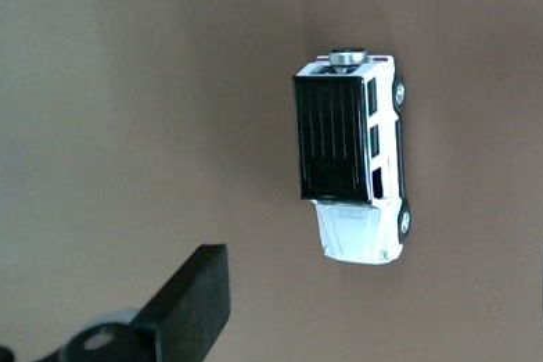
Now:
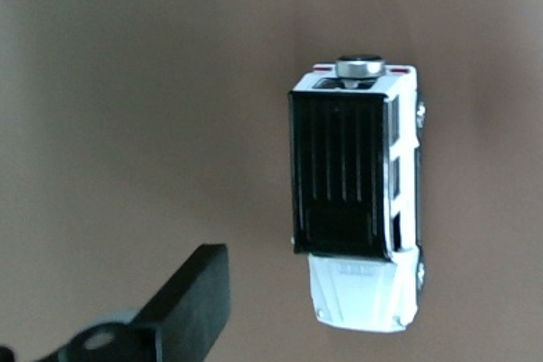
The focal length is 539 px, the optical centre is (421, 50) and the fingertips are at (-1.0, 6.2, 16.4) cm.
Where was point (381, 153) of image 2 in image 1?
[360, 122]
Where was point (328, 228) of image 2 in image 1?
[324, 179]
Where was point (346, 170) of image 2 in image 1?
[335, 135]
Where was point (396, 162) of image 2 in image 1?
[375, 130]
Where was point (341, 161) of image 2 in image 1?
[331, 128]
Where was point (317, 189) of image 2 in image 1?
[315, 150]
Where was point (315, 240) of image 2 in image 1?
[315, 189]
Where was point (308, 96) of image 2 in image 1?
[305, 79]
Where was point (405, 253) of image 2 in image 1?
[386, 200]
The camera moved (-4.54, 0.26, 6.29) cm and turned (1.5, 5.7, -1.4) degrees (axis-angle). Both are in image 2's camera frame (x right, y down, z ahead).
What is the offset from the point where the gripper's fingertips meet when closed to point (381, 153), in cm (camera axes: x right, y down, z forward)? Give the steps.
Match in image 1: (360, 122)
Lens distortion: small
Corrected for the turn = (360, 122) rotated by (-1.5, -5.7, 1.4) degrees = (303, 136)
Shift in x = 303 - 381 = -78 px
Pixels from centre = 303 - 421 = -118 px
Depth = (focal length · move right - pixels from centre · move ahead) / shift = (539 · (-4.54) - (-118) · 6.29) / (-78) = (-2447.06 - (-742.22)) / (-78) = -1704.84 / (-78) = 21.9 cm
Right of the camera = (x - centre x) · depth / focal length = (381 - 421) · 21.9 / 539 = -1.6 cm
Down from the camera = (y - centre y) · depth / focal length = (153 - 50) · 21.9 / 539 = 4.2 cm
From the fingertips = (right, down, depth) - fingertips = (-1.6, 4.2, 21.9) - (-1.0, 6.2, 16.4) = (-0.6, -2.0, 5.5) cm
Between the fingers? no
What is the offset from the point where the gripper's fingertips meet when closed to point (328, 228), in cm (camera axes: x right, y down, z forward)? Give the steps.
Match in image 1: (324, 179)
Lens distortion: small
Corrected for the turn = (324, 179) rotated by (-1.5, -5.7, 1.4) degrees = (263, 194)
Shift in x = 263 - 328 = -65 px
Pixels from centre = 263 - 421 = -158 px
Depth = (focal length · move right - pixels from centre · move ahead) / shift = (539 · (-4.54) - (-158) · 6.29) / (-65) = (-2447.06 - (-993.82)) / (-65) = -1453.24 / (-65) = 22.4 cm
Right of the camera = (x - centre x) · depth / focal length = (328 - 421) · 22.4 / 539 = -3.9 cm
Down from the camera = (y - centre y) · depth / focal length = (228 - 50) · 22.4 / 539 = 7.4 cm
From the fingertips = (right, down, depth) - fingertips = (-3.9, 7.4, 22.4) - (-1.0, 6.2, 16.4) = (-2.9, 1.2, 6.0) cm
Between the fingers? no
